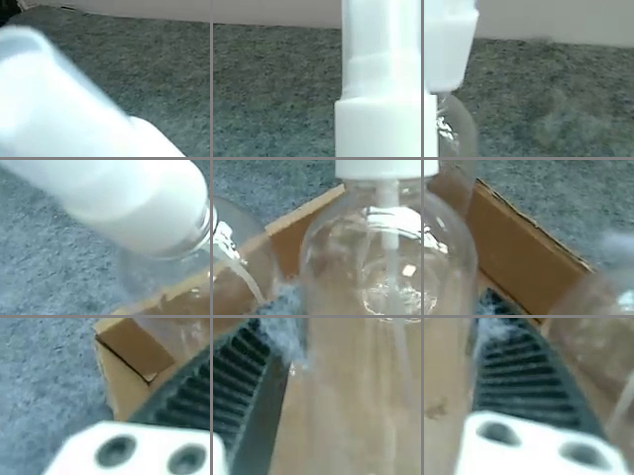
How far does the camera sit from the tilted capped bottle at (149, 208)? About 8.4 centimetres from the camera.
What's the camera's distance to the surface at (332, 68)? The camera is 30.7 centimetres from the surface at (332, 68).
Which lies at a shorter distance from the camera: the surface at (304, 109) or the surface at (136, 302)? That's the surface at (136, 302).
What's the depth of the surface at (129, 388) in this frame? 16.3 centimetres.
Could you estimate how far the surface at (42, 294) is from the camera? 22.1 centimetres from the camera.
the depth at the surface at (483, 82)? Approximately 27.9 centimetres.
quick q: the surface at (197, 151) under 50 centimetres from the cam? Yes
